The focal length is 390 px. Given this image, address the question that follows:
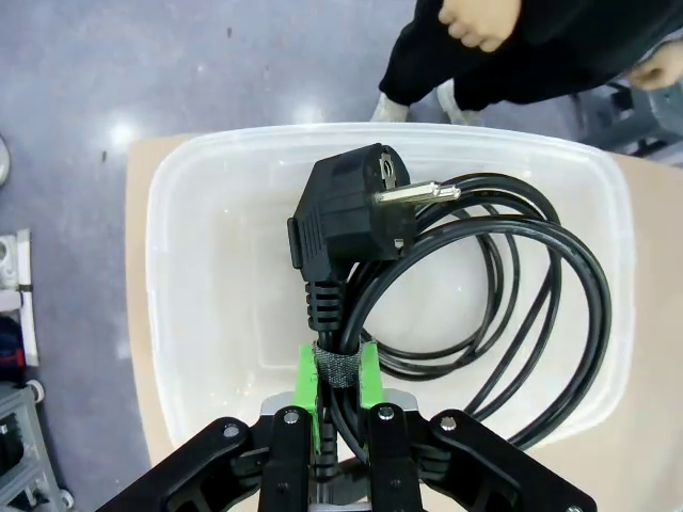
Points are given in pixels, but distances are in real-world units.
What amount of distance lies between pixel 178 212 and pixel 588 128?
61.31 inches

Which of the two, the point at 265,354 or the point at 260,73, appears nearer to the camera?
the point at 265,354

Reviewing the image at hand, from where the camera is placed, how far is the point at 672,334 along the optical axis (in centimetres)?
37.7

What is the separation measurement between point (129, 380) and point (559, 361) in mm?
1285

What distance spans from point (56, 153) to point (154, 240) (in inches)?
54.39

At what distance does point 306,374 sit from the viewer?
0.418ft

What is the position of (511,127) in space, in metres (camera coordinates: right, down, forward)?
(0.610, -0.483, 1.234)

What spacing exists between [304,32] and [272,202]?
1.18 metres

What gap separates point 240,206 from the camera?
11.64 inches

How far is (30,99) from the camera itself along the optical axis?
1.10 m

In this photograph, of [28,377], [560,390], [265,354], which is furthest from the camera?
[28,377]

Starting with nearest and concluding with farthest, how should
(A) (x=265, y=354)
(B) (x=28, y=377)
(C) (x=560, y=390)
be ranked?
1. (A) (x=265, y=354)
2. (C) (x=560, y=390)
3. (B) (x=28, y=377)

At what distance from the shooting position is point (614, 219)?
0.24m

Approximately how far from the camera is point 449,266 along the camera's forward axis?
326 mm

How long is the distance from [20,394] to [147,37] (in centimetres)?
137.0

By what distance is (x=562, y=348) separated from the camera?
35.3 cm

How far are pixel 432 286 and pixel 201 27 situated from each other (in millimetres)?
1347

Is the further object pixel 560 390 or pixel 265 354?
pixel 560 390

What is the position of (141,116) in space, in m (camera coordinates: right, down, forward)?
(-0.692, -0.505, 1.149)

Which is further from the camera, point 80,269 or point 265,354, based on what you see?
point 80,269

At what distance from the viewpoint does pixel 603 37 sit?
1.175 feet

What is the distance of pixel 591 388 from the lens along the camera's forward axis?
0.818ft

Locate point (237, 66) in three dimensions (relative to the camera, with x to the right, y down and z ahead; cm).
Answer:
(-35.6, -67.1, 117.6)
